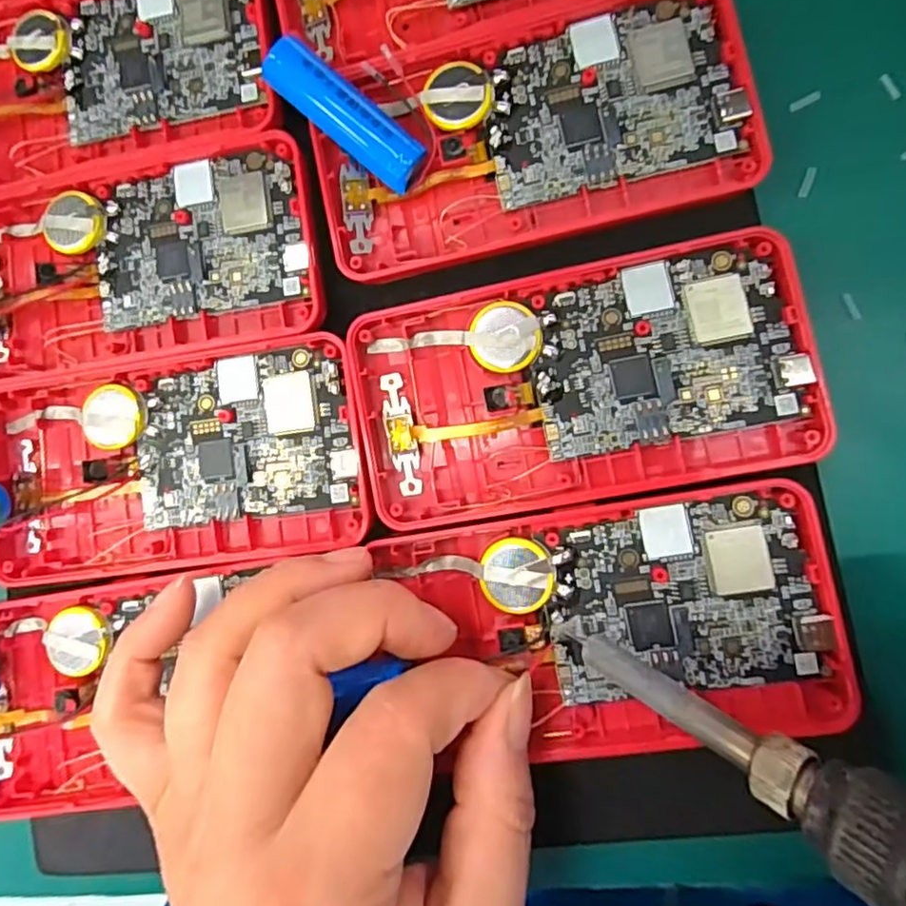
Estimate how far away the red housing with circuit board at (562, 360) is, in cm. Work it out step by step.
Endpoints: (362, 436), (817, 344)
Physical span: about 12.5 cm
Span in the image = sqrt((817 - 362)^2 + (436 - 344)^2) = 464 px
Focal length: about 620 px
Distance from the camera = focal length * physical span / span in the image = 620 * 12.5 / 464 = 16.7 cm
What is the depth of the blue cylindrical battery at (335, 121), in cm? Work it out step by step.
Endpoints: (268, 51), (417, 175)
Physical span: about 5.5 cm
Span in the image = sqrt((417 - 268)^2 + (175 - 51)^2) = 194 px
Distance from the camera = focal length * physical span / span in the image = 620 * 5.5 / 194 = 17.6 cm
